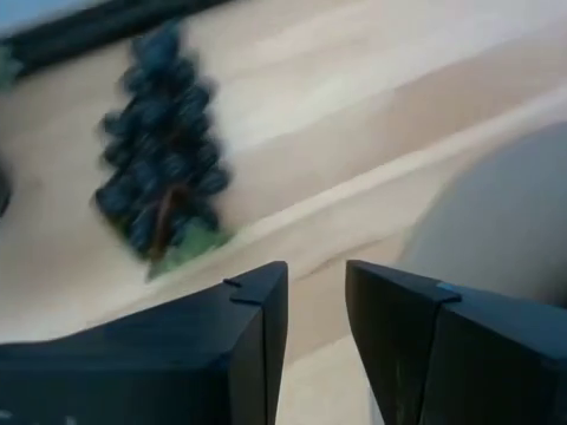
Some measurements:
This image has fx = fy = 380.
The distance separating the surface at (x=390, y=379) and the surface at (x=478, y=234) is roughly 230 millimetres.
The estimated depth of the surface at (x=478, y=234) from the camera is 275 millimetres.
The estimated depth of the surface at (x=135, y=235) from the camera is 203 millimetres.
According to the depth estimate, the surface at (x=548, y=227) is 284 millimetres from the camera.
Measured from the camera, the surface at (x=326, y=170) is 267 millimetres away.
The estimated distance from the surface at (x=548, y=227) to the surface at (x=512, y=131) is 76 millimetres.
